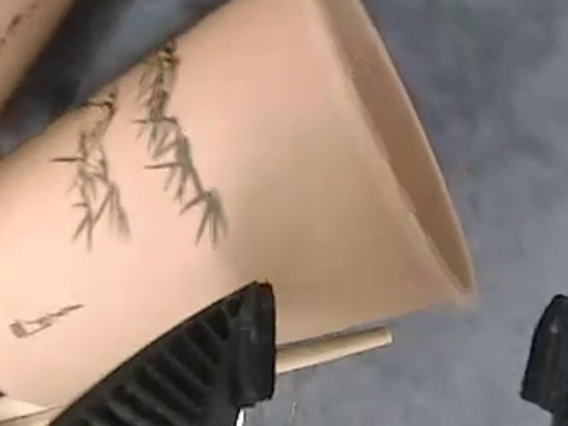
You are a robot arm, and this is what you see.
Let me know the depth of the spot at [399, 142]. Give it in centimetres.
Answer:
17.6 centimetres
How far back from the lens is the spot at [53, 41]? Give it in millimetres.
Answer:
187 millimetres
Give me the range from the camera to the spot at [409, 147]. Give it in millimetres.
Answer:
176 millimetres
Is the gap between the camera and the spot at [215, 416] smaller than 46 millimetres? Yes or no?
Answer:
no
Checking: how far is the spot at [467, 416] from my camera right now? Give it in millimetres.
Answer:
205 millimetres
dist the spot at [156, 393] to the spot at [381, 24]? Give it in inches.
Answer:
4.4 inches
